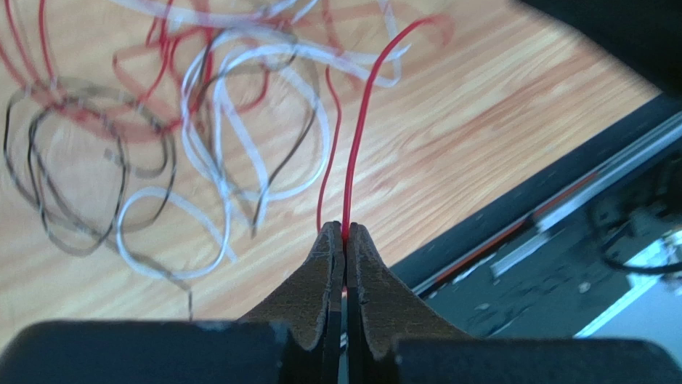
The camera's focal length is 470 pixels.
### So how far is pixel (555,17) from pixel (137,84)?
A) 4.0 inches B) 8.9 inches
B

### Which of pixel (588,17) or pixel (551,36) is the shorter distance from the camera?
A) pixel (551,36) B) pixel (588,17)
B

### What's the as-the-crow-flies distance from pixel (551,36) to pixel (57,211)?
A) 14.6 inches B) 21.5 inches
A

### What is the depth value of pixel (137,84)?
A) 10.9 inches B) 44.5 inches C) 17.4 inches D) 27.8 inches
A

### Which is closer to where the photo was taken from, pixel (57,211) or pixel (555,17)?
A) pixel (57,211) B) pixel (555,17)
B

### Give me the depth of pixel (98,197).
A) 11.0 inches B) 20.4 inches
A

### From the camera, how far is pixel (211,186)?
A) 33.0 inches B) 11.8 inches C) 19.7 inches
B

